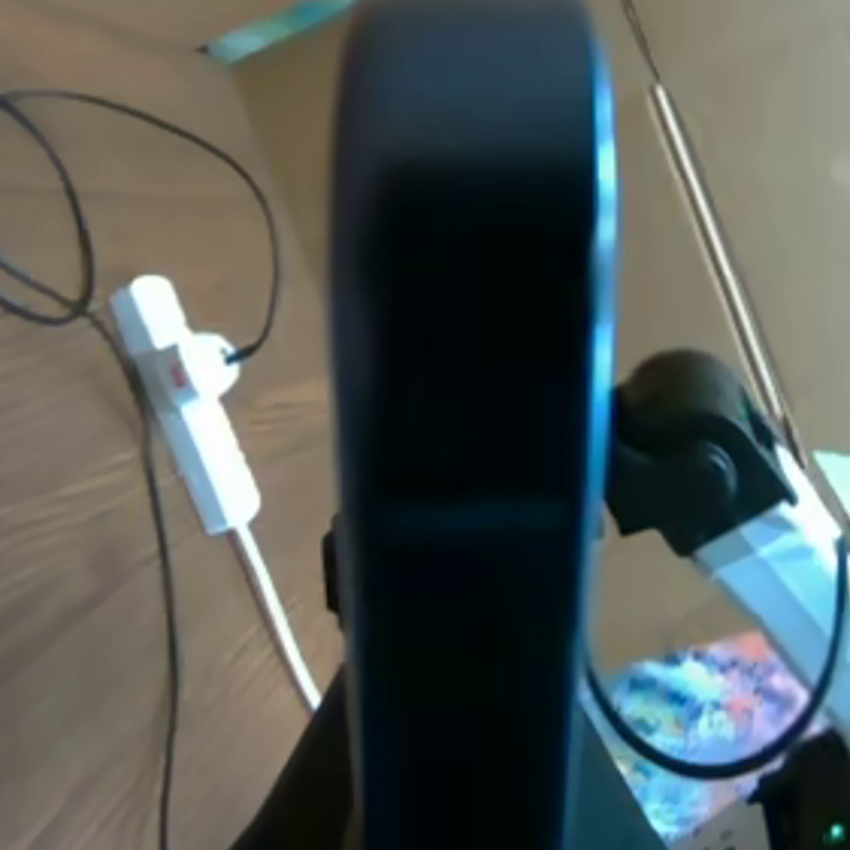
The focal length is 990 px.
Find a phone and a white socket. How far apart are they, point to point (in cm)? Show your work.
Phone: at (473, 367), depth ≈ 4.9 cm
White socket: at (195, 406), depth ≈ 76.0 cm
Gap in the image plane ≈ 22.2 cm
Depth gap = 76.0 - 4.9 = 71.1 cm
Straight-line distance = √(gap in the image plane² + depth gap²) = √(22.2² + 71.1²) = 74.5 cm
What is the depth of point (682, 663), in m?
1.118
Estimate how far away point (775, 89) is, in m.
1.019
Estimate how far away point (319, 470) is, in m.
0.981
